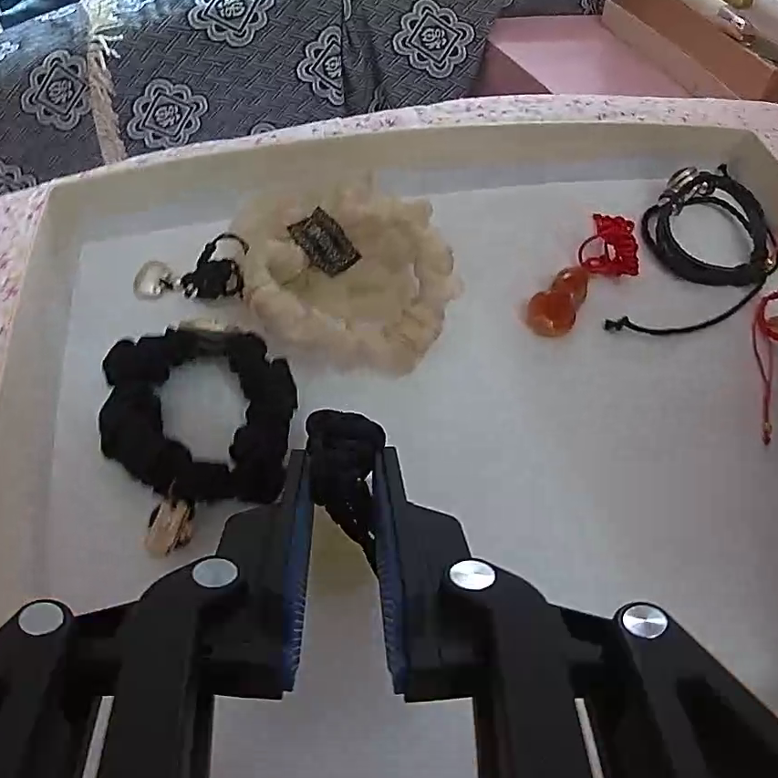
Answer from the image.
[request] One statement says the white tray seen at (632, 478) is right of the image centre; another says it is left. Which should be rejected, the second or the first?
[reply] the second
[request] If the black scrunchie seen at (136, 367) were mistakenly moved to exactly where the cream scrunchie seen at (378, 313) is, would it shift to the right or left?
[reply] right
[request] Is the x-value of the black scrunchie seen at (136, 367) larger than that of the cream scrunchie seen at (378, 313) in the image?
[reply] no
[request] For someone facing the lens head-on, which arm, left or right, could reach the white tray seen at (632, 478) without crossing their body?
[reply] left
